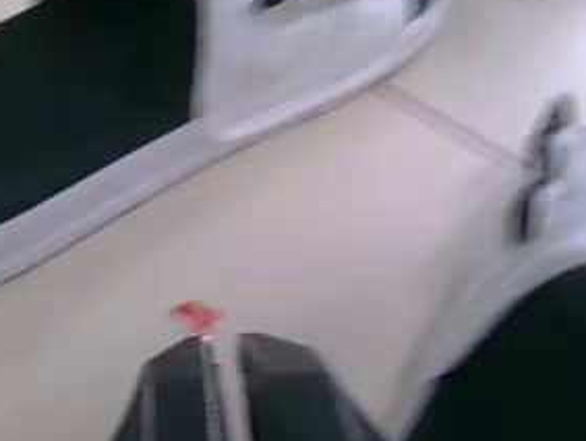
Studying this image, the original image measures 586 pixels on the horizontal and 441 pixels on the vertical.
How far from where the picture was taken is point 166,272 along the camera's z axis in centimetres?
22.8

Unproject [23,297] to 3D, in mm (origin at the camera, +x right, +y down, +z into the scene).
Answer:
(-74, 21, 215)

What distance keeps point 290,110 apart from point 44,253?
9.5 centimetres

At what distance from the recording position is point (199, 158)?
25.5cm

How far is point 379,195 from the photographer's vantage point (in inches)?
10.33

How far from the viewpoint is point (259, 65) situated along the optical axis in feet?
0.811

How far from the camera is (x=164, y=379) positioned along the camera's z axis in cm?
8.0

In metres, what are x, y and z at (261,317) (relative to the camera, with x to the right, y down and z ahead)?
(-0.009, 0.027, 0.222)

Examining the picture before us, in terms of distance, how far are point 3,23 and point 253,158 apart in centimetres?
9.5

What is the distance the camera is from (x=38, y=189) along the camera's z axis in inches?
8.57

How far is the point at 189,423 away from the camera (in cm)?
7.3

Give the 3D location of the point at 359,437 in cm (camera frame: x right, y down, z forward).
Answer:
(0.6, 2.0, 7.3)

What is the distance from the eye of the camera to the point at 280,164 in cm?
26.4

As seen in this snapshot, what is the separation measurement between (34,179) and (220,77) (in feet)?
0.200

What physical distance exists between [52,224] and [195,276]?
0.043 m

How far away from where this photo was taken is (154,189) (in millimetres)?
244
